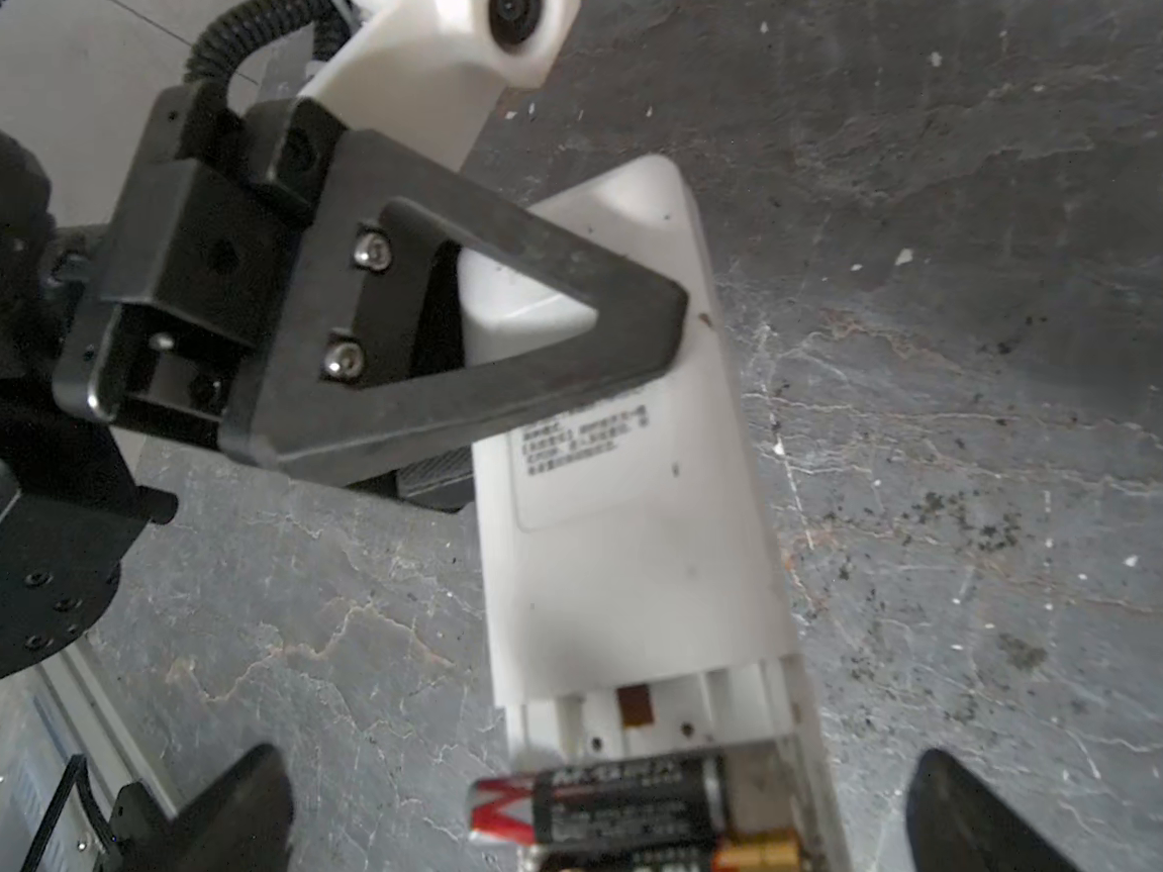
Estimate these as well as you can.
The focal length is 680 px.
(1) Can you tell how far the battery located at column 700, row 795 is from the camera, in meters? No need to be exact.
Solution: 0.10 m
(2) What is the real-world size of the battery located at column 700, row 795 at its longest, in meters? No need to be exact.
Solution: 0.05 m
